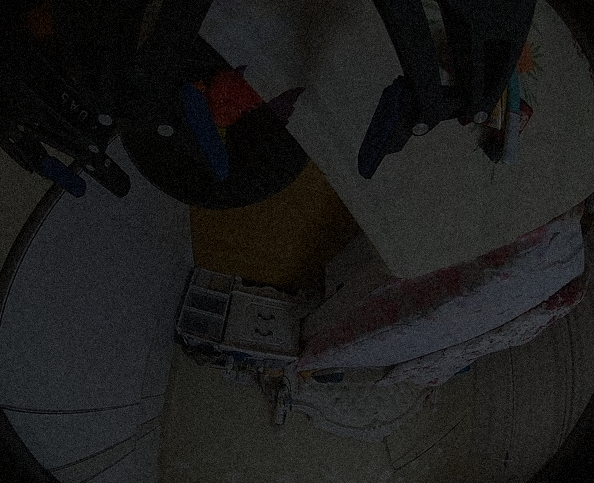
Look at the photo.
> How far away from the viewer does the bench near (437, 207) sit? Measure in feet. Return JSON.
{"answer_ft": 0.7}
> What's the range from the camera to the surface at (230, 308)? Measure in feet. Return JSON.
{"answer_ft": 4.9}
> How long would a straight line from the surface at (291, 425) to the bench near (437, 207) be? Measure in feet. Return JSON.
{"answer_ft": 6.5}
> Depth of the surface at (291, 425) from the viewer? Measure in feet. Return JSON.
{"answer_ft": 4.5}
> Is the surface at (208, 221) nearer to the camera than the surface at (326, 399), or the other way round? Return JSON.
{"answer": "surface at (208, 221)"}
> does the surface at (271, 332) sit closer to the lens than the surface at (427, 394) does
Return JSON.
{"answer": true}
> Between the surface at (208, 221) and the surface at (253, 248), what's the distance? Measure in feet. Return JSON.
{"answer_ft": 1.0}
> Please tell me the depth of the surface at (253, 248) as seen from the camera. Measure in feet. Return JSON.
{"answer_ft": 4.5}
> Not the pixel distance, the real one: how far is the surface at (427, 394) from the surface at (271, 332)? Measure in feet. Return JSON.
{"answer_ft": 6.6}
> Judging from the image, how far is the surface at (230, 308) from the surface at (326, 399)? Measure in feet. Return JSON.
{"answer_ft": 3.7}
